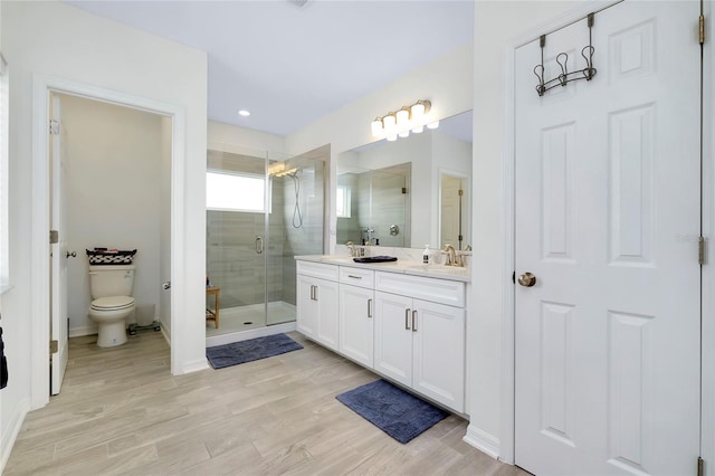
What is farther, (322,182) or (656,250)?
(322,182)

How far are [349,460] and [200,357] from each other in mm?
1695

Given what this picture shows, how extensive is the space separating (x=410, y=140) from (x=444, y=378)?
2043 millimetres

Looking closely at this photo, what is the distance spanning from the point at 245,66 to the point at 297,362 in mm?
2744

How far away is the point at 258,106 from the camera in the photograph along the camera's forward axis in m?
3.68

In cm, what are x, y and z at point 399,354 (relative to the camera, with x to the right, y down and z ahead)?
(30, 84, 221)

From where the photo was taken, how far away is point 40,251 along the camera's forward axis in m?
1.99

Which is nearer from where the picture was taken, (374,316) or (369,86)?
(374,316)

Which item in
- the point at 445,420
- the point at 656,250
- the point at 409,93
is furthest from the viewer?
the point at 409,93

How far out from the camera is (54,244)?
2121 mm

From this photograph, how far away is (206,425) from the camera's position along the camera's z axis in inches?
72.6

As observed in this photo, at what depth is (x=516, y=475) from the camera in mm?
1480

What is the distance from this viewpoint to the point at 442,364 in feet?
6.33

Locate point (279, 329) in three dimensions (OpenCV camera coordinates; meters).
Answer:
(-0.92, 1.08, 3.65)

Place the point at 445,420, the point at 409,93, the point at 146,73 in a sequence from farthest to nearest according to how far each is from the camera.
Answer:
the point at 409,93, the point at 146,73, the point at 445,420

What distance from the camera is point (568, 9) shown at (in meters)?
1.36

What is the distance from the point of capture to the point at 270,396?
2.20 metres

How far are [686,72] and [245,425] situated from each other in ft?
8.68

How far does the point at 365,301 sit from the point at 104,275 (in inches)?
114

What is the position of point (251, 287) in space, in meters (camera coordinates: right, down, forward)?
(-1.36, 0.64, 3.95)

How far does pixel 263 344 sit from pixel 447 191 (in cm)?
238

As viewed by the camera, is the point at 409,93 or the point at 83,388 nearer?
the point at 83,388

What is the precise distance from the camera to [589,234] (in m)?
1.32
